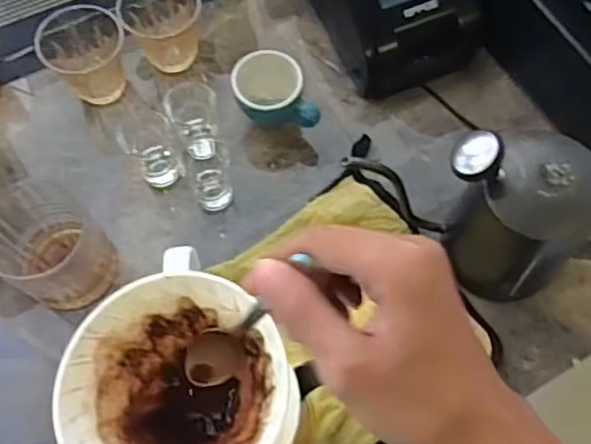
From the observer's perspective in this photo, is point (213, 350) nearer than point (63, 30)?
Yes

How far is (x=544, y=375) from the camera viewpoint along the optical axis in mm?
509

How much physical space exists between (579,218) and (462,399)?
229 millimetres

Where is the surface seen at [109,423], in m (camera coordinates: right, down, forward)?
(-0.095, 0.103, 0.324)

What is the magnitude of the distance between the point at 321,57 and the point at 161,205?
0.225m

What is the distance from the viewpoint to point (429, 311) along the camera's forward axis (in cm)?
23.8

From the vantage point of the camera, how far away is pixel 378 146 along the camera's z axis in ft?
1.977

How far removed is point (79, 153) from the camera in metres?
0.623

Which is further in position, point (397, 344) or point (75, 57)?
point (75, 57)

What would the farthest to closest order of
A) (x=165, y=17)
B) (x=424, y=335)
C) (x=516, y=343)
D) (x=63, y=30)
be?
1. (x=165, y=17)
2. (x=63, y=30)
3. (x=516, y=343)
4. (x=424, y=335)

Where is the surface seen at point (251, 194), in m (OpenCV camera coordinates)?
(-0.041, -0.027, 0.590)

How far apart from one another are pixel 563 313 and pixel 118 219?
404mm

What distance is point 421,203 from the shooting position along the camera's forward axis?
1.907 feet

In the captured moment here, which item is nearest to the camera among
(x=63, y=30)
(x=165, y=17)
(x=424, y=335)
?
(x=424, y=335)

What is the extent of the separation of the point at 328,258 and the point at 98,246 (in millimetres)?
308

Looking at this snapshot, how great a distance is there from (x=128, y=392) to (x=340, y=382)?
0.150 metres

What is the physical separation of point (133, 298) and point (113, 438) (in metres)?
0.071

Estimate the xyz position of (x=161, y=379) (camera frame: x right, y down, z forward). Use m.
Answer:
(-0.077, 0.090, 0.359)

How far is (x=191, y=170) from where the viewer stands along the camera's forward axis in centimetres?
58.1

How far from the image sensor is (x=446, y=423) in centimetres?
24.2

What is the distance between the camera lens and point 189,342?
350 millimetres

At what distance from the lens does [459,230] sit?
51.1 cm
